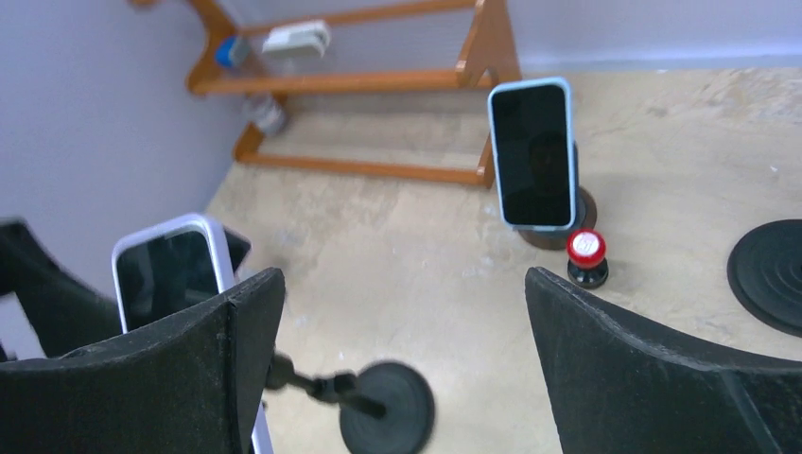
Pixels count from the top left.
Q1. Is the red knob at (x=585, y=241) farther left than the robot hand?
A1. no

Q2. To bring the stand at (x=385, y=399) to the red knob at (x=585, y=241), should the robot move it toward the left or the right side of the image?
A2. right

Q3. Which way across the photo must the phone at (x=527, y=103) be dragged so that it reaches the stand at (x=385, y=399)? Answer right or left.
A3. left

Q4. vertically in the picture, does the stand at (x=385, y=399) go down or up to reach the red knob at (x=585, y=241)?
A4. up

